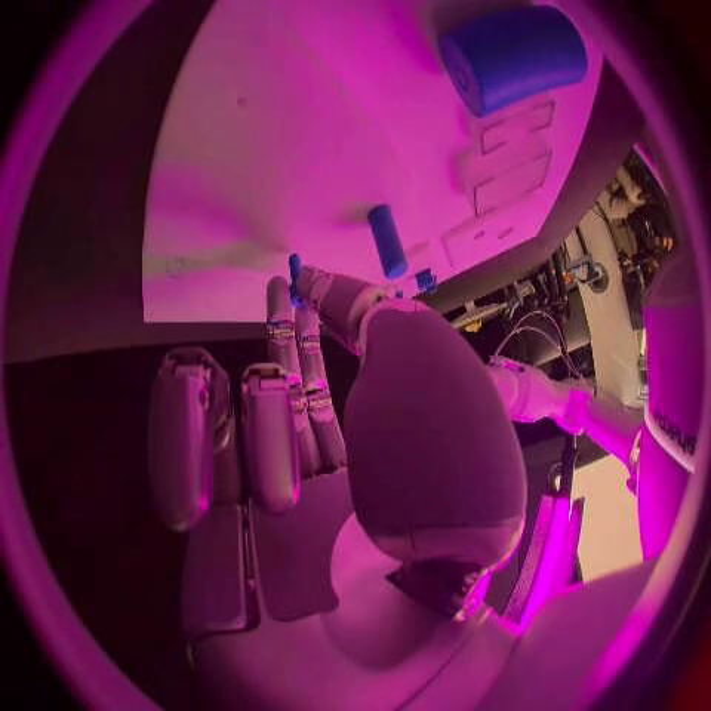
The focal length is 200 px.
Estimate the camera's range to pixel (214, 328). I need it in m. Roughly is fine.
About 0.23 meters
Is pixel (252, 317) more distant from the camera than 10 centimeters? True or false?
True
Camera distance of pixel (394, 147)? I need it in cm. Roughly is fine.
About 9 centimeters
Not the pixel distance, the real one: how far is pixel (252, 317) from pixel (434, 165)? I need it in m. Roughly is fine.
About 0.23 meters
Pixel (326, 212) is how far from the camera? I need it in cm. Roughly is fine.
About 12 centimeters
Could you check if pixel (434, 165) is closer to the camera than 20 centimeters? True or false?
True
